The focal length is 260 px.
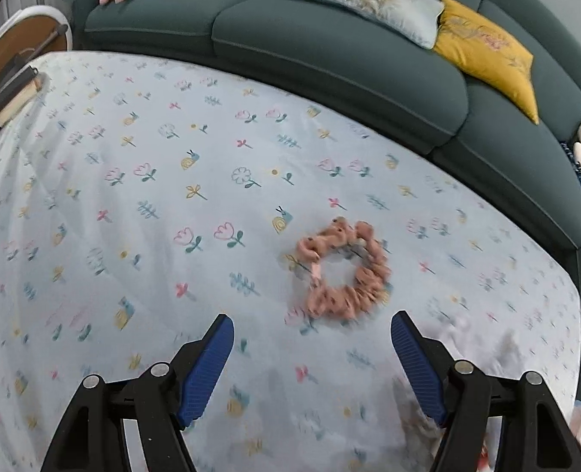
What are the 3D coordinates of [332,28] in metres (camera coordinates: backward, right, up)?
(-0.492, 0.090, 0.509)

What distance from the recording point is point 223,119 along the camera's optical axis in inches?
9.29

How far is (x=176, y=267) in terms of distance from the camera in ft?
0.57

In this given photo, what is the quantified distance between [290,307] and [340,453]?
0.12m

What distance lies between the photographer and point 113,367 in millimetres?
136

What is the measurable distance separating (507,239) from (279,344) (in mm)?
296

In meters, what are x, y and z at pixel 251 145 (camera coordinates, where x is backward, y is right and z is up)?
(-0.228, -0.036, 0.082)

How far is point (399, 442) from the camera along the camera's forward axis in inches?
5.65

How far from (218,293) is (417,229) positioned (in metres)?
0.18

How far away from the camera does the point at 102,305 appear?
0.15 m

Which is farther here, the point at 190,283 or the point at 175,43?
the point at 175,43

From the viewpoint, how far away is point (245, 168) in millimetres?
216

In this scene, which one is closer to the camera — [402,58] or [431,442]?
[431,442]

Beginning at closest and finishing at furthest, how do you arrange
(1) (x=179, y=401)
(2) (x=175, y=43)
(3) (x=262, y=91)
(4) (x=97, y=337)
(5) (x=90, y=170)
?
(1) (x=179, y=401) < (4) (x=97, y=337) < (5) (x=90, y=170) < (3) (x=262, y=91) < (2) (x=175, y=43)

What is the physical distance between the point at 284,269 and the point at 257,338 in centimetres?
5.3

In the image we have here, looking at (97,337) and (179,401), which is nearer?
(179,401)

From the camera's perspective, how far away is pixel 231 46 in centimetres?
55.3

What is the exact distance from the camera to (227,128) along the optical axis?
23.2 centimetres

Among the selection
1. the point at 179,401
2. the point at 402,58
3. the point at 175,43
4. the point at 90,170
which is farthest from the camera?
the point at 175,43

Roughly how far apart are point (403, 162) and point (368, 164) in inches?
1.81

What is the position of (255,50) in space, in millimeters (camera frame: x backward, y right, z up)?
(-542, -96, 466)

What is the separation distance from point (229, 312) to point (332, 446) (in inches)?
4.75

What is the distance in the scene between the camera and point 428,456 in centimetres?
13.8
